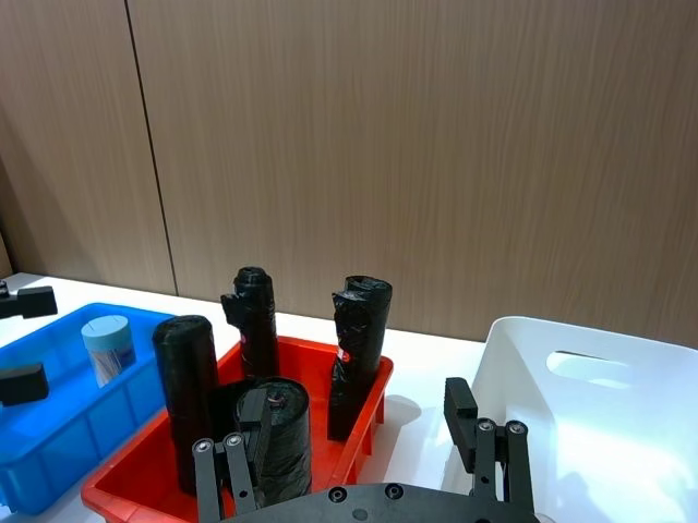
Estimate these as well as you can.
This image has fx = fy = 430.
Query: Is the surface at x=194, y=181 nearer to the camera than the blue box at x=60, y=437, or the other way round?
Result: blue box at x=60, y=437
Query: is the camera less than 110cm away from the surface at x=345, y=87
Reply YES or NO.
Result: YES
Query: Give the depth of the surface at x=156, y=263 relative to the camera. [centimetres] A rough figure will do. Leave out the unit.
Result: 76
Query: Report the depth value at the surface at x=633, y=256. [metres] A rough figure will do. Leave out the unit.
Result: 0.52
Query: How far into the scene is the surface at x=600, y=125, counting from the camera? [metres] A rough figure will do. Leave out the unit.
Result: 0.48
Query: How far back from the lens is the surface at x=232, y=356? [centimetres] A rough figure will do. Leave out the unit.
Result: 47
